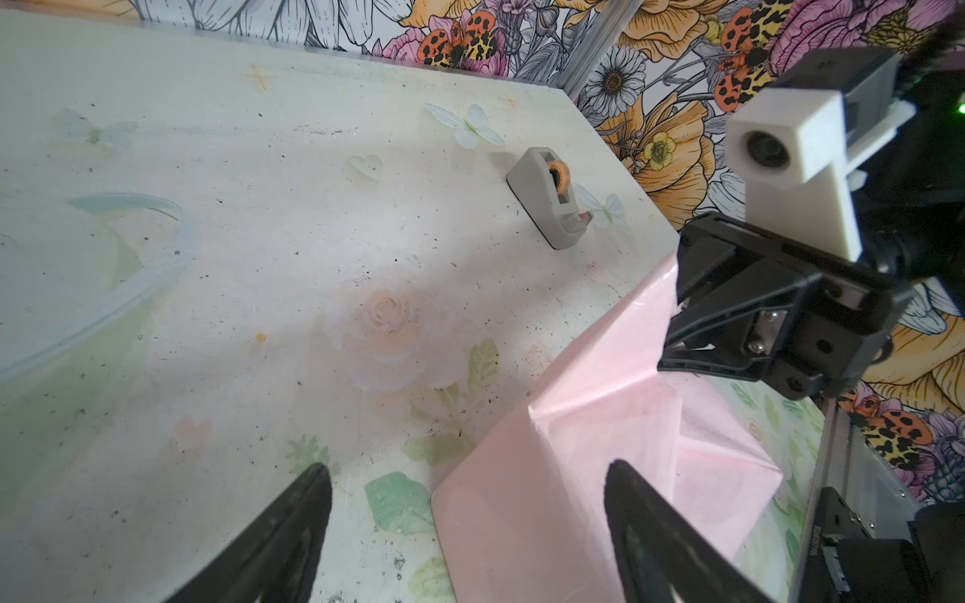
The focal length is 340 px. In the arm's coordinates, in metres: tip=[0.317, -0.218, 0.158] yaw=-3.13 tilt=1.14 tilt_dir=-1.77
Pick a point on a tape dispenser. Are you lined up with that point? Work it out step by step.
Tape dispenser: pixel (549, 204)
Going straight down, the gripper lands at: (364, 524)
Error right in the picture ~ 0.159 m
Error up in the picture ~ 0.306 m
Picture right, in the arm's axes = (cos(yaw), sin(yaw)) = (cos(-3.13), sin(-3.13)) = (-1.000, -0.012)
Picture up, in the arm's axes = (-sin(yaw), cos(yaw)) = (0.012, -1.000)
Move = error right * picture right + error up * picture up = 0.159 * (-1.000, -0.012) + 0.306 * (0.012, -1.000) = (-0.155, -0.308) m
New position = tip + move = (0.317, -0.218) + (-0.155, -0.308) = (0.162, -0.526) m
Length of the move = sqrt((-0.155)**2 + (-0.308)**2) = 0.345 m
Lined up (within 0.02 m)? 0.345 >= 0.02, so no
